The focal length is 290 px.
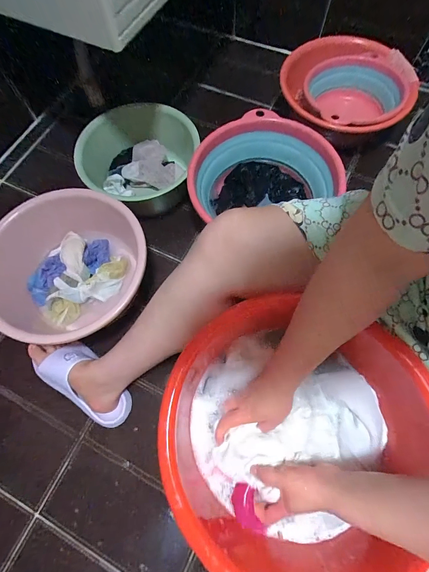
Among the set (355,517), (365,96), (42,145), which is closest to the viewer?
(355,517)

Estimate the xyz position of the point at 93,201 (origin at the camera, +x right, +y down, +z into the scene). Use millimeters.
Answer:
(-289, -202, 691)

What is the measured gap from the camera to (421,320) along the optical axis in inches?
15.31

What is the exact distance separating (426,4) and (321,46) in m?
0.29

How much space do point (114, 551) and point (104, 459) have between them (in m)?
0.16

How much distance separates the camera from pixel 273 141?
767 mm

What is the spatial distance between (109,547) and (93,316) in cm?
45.9

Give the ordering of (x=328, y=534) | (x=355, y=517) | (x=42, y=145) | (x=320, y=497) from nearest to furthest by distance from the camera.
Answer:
(x=355, y=517) < (x=320, y=497) < (x=328, y=534) < (x=42, y=145)

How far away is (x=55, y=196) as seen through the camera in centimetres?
66.1

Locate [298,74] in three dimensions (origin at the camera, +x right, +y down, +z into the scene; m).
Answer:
(0.242, -0.609, 0.832)

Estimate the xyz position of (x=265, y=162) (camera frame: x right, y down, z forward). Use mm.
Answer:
(142, -344, 803)

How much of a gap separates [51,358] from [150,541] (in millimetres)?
402

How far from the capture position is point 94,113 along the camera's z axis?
851mm

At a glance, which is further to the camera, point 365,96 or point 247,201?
point 365,96

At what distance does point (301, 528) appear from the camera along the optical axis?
1.354ft

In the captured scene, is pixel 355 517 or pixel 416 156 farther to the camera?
pixel 355 517

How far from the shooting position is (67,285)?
0.69m

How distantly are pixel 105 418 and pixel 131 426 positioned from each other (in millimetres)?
59

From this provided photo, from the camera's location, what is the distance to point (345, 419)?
1.494 feet

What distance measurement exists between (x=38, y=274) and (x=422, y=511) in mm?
806

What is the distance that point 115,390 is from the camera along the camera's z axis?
0.58 meters

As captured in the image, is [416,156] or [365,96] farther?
[365,96]

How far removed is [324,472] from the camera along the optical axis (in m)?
0.38
